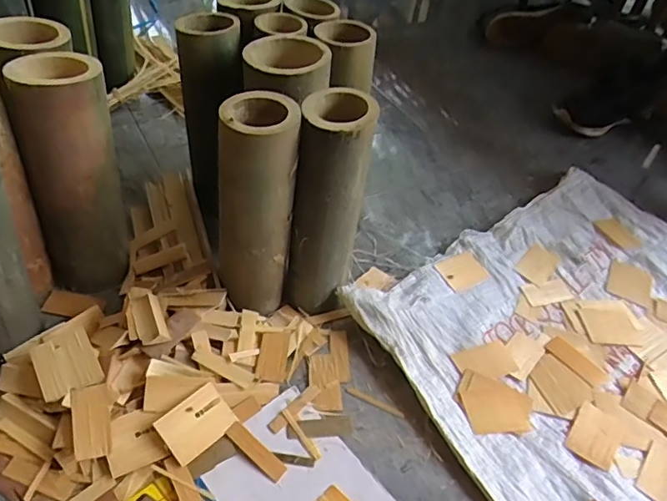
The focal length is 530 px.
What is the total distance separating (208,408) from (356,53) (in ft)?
1.490

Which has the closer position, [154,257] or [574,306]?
[154,257]

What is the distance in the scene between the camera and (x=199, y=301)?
63.2 centimetres

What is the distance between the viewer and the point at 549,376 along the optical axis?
2.206ft

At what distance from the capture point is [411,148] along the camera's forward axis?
39.53 inches

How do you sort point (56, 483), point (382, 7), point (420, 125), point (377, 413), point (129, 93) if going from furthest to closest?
point (382, 7)
point (420, 125)
point (129, 93)
point (377, 413)
point (56, 483)

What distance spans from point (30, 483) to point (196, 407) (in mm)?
171

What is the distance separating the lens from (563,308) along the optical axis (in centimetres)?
76.8

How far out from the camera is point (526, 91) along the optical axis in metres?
1.190

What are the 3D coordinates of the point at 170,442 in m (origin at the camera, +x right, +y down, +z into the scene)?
(-0.163, 0.193, 0.524)

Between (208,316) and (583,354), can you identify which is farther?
(583,354)

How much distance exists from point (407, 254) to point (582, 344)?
256mm

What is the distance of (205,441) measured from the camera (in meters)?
0.536

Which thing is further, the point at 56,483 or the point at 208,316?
the point at 208,316

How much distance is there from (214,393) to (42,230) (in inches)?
11.64

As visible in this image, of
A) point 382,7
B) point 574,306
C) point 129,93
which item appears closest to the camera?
point 574,306

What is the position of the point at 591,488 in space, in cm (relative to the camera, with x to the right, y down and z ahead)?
(27.0, 25.0, 57.9)

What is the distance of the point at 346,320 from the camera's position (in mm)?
683

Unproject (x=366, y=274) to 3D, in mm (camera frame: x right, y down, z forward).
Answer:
(46, 34, 757)

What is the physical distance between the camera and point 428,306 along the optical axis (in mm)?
718

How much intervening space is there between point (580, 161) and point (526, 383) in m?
0.585

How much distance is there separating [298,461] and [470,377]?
0.235 metres

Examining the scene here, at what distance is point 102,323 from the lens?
0.624 meters
